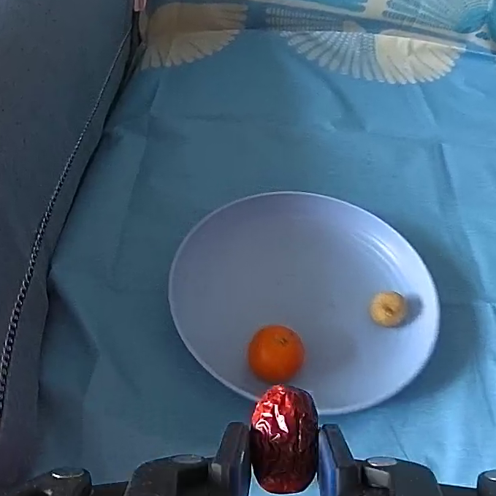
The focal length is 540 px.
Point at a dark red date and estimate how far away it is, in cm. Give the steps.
Location: (283, 444)
Opposite edges: (284, 385), (284, 493)
Span in pixels = 493 - 385 = 108 px
Real span ~ 2.8 cm
Distance = focal length * real span / span in pixels = 540 * 2.8 / 108 = 14.0 cm
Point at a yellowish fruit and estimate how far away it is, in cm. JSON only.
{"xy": [388, 309], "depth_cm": 39.4}
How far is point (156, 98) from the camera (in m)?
0.55
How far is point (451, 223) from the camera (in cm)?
48.9
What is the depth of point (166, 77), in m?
0.58
